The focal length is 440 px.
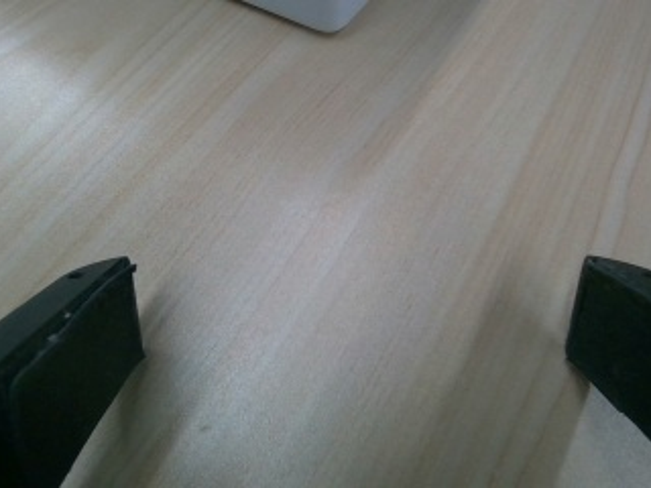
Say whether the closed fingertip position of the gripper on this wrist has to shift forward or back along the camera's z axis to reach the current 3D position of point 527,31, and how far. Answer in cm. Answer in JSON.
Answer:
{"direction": "forward", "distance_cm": 3.3}

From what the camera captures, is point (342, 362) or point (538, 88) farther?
point (538, 88)

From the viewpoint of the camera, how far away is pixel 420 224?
11.5cm

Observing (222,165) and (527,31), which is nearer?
(222,165)

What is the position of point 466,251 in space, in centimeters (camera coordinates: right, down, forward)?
(3.5, 0.2, 11.2)

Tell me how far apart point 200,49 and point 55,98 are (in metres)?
0.046

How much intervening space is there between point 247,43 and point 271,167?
0.166 feet

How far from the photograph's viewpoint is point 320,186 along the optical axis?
0.391 feet

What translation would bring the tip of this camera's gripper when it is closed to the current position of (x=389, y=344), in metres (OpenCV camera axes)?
(0.009, 0.015, -0.013)

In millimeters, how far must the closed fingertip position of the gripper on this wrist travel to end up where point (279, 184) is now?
30

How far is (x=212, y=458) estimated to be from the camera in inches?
3.52

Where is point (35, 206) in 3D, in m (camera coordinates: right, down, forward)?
(-0.076, -0.010, 0.113)

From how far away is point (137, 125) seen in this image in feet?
0.413

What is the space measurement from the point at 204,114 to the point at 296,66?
3.4 centimetres

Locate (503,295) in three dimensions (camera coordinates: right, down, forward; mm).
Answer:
(43, 12, 108)

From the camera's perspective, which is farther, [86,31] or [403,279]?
[86,31]

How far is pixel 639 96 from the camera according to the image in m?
0.135

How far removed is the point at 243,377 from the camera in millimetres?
97

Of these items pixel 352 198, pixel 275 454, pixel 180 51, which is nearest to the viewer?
pixel 275 454

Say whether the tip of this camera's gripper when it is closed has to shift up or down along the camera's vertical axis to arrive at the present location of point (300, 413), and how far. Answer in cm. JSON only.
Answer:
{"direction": "down", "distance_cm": 2.9}

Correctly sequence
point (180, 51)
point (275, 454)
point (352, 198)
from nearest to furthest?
point (275, 454)
point (352, 198)
point (180, 51)

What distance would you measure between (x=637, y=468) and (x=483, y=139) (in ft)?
0.281

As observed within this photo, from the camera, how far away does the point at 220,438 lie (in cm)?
9.1

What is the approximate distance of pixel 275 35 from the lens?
0.145 m

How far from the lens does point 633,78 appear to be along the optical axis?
138 mm

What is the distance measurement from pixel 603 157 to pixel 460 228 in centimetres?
4.7

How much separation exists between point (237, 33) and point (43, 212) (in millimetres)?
82
